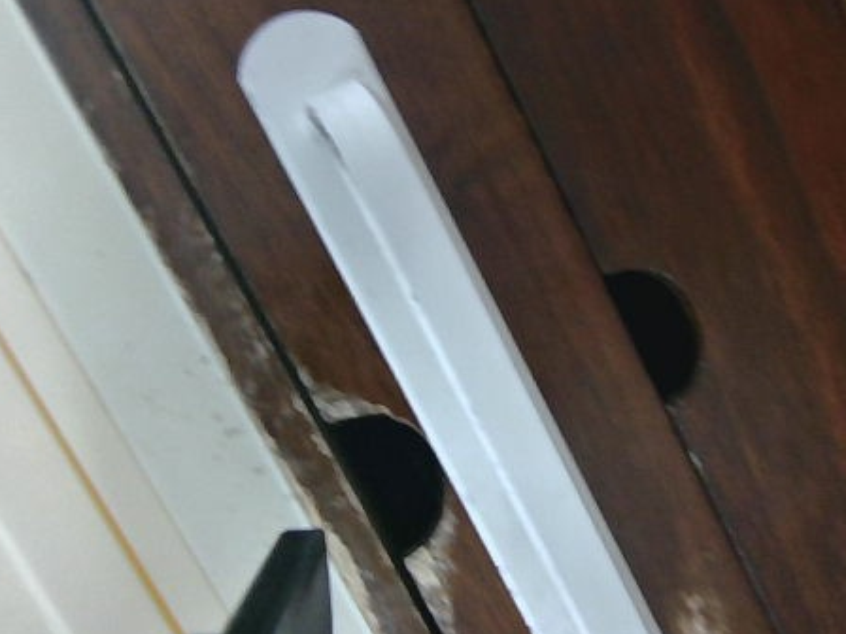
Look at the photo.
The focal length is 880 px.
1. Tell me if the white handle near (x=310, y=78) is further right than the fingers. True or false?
false
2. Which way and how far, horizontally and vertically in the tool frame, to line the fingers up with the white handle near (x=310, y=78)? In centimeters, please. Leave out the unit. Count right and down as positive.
[-6.3, -8.1]
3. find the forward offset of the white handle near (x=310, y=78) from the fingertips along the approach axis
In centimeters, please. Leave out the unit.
6.0
